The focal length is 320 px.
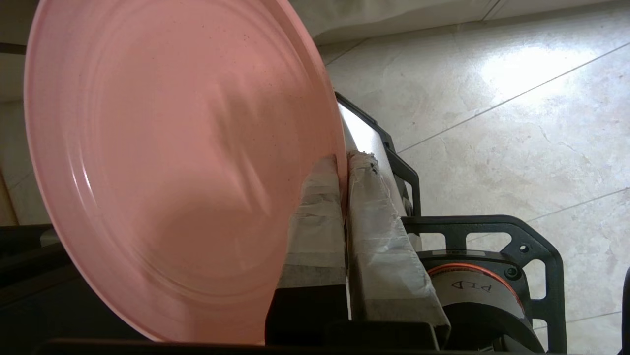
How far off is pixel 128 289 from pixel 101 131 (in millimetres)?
96

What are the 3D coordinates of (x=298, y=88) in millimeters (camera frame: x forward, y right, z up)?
(145, -8, 41)

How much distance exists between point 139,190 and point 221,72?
0.303 ft

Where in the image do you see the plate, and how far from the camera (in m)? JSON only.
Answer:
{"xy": [168, 168], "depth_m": 0.191}

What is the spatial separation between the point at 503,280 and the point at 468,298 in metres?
0.06

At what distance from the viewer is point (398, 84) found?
88.4 centimetres

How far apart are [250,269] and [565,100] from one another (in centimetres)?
90.7

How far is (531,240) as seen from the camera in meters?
0.28

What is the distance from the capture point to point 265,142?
16.7 centimetres

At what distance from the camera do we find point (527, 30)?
760 mm

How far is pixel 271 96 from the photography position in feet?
0.51

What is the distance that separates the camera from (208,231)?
193 millimetres

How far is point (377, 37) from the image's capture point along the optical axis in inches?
34.32

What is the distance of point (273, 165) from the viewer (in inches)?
6.63

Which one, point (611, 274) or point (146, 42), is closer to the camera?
point (146, 42)

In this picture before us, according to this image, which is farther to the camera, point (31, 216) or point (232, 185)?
point (31, 216)

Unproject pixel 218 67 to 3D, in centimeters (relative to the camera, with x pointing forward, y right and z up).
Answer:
(16.2, -5.0, 5.7)

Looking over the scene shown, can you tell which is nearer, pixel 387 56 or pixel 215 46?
pixel 215 46
